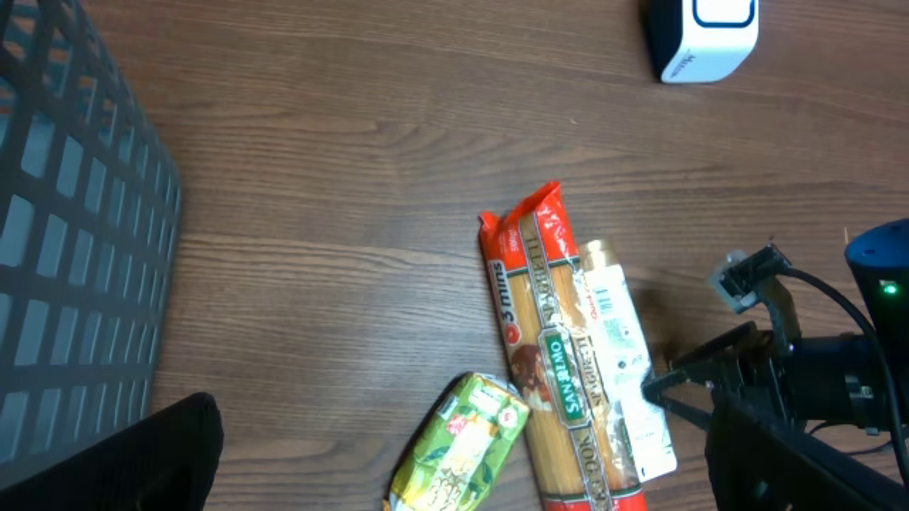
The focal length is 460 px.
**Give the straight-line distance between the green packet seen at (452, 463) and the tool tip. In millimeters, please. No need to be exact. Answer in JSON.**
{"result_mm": 285}

